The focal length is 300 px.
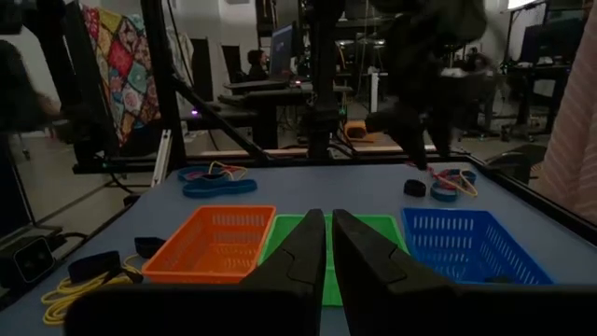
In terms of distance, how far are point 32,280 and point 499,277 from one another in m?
0.543

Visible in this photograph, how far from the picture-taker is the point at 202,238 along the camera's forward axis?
0.417 meters

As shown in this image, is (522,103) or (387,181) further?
(522,103)

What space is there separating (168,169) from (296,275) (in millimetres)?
757

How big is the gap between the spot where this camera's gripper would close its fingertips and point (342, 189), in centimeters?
51.5

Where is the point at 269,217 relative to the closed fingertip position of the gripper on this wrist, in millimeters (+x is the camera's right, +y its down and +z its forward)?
(-55, 48, 316)

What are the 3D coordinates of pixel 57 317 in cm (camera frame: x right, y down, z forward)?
(-25.7, 15.5, 31.7)

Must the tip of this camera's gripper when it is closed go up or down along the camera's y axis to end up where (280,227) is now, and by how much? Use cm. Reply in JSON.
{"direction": "down", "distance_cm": 5.4}

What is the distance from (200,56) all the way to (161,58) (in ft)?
18.115

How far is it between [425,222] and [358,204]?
15.8 cm

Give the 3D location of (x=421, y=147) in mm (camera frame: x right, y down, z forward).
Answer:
(171, -32, 433)

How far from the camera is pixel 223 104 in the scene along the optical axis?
1457mm

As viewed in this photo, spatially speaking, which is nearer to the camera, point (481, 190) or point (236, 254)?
point (236, 254)

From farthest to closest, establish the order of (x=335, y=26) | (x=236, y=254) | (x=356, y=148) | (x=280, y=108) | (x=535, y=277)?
(x=280, y=108) → (x=356, y=148) → (x=335, y=26) → (x=236, y=254) → (x=535, y=277)

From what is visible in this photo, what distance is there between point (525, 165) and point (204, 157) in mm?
766

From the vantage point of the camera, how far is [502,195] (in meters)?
0.563

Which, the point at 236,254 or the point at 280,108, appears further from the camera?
the point at 280,108

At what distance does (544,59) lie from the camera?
4.059m

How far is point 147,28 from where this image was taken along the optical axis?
667mm

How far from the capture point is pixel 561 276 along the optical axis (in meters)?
0.351

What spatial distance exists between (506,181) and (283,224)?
0.478 m

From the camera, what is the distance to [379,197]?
577 mm

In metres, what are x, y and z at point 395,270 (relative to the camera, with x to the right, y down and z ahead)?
(0.020, 0.021, 0.064)

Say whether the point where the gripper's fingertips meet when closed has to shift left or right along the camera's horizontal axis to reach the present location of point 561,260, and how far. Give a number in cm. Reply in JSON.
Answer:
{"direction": "right", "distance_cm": 31.7}

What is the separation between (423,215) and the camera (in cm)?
40.4

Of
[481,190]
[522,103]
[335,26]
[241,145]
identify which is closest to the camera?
[481,190]

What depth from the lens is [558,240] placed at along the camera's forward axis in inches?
16.55
